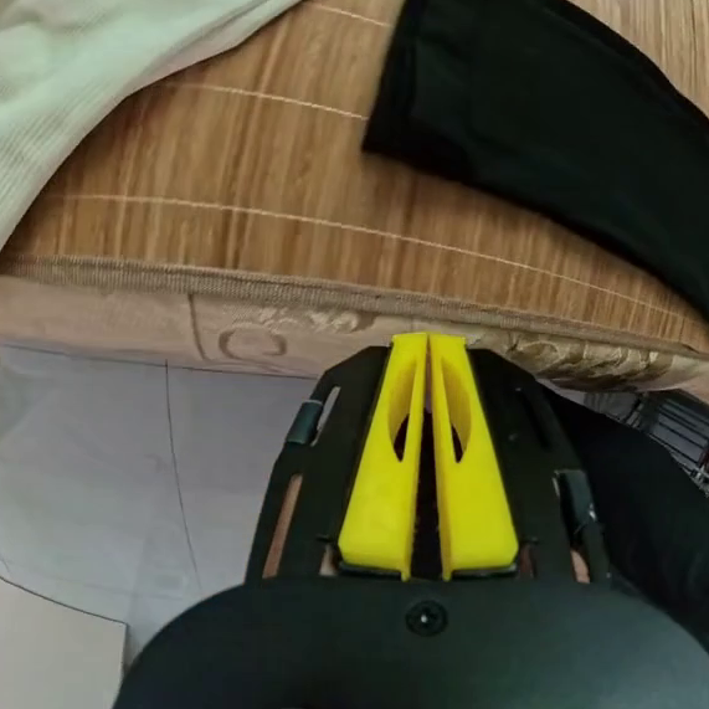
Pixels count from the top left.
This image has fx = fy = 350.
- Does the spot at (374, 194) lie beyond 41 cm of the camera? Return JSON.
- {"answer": false}
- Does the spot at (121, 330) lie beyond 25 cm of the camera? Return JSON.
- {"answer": false}
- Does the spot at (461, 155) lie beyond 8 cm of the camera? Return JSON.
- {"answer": true}
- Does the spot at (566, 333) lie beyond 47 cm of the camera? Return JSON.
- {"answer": false}
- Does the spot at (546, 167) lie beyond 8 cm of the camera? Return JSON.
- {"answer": true}
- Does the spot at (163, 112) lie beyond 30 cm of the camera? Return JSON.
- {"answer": false}
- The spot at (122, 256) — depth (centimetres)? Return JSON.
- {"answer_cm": 16.3}
